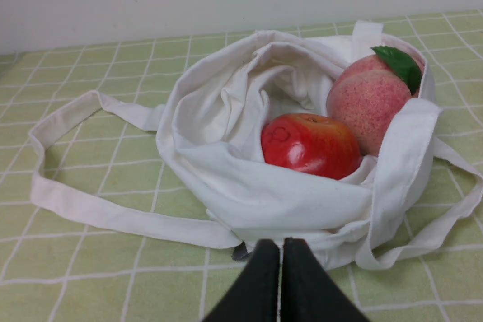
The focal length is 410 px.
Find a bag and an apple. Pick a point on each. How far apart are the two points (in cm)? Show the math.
Bag: pixel (270, 198), depth ≈ 23.1 cm
Apple: pixel (311, 146), depth ≈ 25.2 cm
Gap in the image plane ≈ 4.0 cm
Depth gap = 25.2 - 23.1 = 2.1 cm
Straight-line distance = sqrt(gap in the image plane^2 + depth gap^2) = sqrt(4.0^2 + 2.1^2) = 4.5 cm
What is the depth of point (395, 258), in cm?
24.3
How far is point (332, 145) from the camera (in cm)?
25.7
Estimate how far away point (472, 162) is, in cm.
33.8
